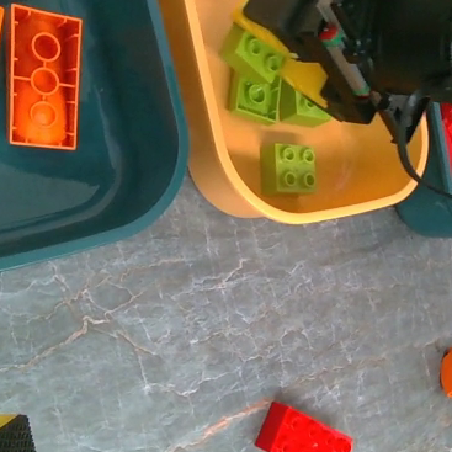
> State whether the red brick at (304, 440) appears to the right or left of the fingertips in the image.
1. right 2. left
1
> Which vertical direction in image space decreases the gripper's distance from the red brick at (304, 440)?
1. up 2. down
2
